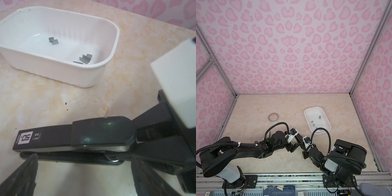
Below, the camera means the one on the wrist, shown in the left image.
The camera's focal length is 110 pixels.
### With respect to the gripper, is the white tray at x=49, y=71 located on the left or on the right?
left

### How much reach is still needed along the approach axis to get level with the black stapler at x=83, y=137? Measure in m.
0.018 m

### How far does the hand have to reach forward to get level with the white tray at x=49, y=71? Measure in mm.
146 mm

